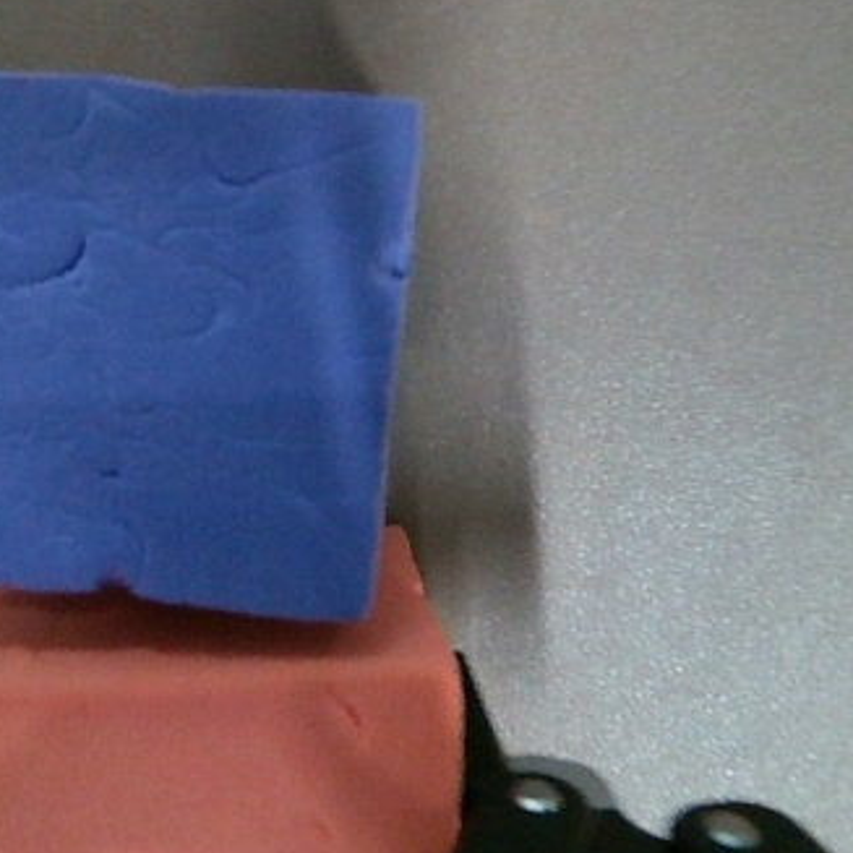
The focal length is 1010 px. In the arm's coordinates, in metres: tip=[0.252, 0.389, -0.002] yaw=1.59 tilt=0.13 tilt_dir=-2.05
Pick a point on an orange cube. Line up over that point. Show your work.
Orange cube: at (183, 763)
Where the gripper would land: (213, 689)
Gap right in the picture ≈ 0.006 m (measured in the arm's xy plane; from this camera angle, the point appears left of the landing spot)
Gap up in the picture ≈ 0.015 m (measured in the arm's xy plane; from this camera angle, the point appears below the landing spot)
Picture right, in the arm's axes = (cos(yaw), sin(yaw)) = (cos(1.59), sin(1.59)) = (-0.019, 1.000)
Picture up, in the arm's axes = (-sin(yaw), cos(yaw)) = (-1.000, -0.019)
Move = gap right · picture right + gap up · picture up = 0.006 · (-0.019, 1.000) + 0.015 · (-1.000, -0.019) = (-0.015, 0.006) m
Goal = tip + move = (0.252, 0.389) + (-0.015, 0.006) = (0.237, 0.395) m
Distance to move = √((-0.015)² + 0.006²) = 0.016 m
Lined up already (within 0.02 m)? 0.016 < 0.02, so yes
